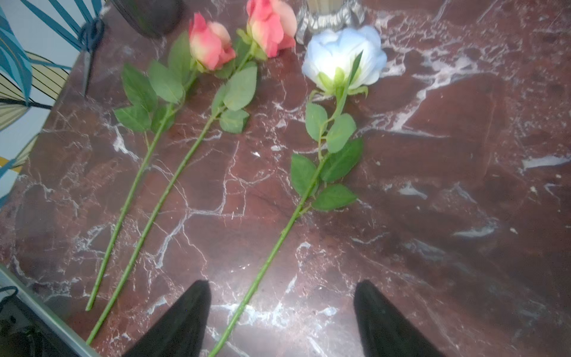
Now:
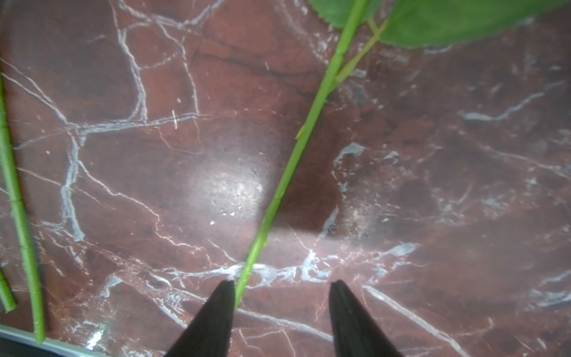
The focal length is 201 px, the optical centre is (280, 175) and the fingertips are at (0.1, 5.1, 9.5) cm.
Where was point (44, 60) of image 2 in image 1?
[192, 183]
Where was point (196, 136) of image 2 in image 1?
[239, 224]
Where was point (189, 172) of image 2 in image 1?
[230, 240]
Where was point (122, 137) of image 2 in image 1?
[207, 218]
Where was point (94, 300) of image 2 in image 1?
[141, 314]
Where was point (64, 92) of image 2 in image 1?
[193, 195]
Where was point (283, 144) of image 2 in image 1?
[275, 236]
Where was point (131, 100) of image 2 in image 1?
[218, 204]
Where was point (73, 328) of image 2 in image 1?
[113, 339]
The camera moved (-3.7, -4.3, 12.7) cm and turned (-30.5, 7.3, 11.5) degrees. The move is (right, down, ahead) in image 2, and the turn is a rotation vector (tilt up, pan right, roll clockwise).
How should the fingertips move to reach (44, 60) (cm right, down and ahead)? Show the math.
Same point in image 1: (192, 183)
Lens distortion: small
With the camera's turn undone = (192, 183) rotated by (30.5, -7.3, -11.5) degrees = (139, 90)
Parallax in x = 139 - 44 = 95 px
Pixels from centre = 139 - 280 = -141 px
Depth = (focal length * move right - pixels from centre * move ahead) / parallax = (201 * (-3.7) - (-141) * 12.7) / 95 = (-743.7 - (-1790.7)) / 95 = 1047 / 95 = 11.0 cm
Right of the camera ≈ -13.0 cm
Down from the camera ≈ -5.9 cm
From the fingertips = (right, down, depth) - fingertips = (-13.0, -5.9, 11.0) - (0.1, 5.1, 9.5) = (-13.1, -11.0, 1.5) cm
Would the fingertips close on that exact spot? no
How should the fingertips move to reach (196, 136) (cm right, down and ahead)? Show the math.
Same point in image 1: (239, 224)
Lens distortion: small, but non-square pixels can throw off triangulation
Estimated depth ≈ 11.2 cm
Right of the camera = (x - centre x) * depth / focal length = (196 - 280) * 11.2 / 201 = -4.7 cm
Down from the camera = (y - centre y) * depth / focal length = (136 - 175) * 11.2 / 201 = -2.2 cm
From the fingertips = (right, down, depth) - fingertips = (-4.7, -2.2, 11.2) - (0.1, 5.1, 9.5) = (-4.8, -7.3, 1.7) cm
Would the fingertips close on that exact spot? no
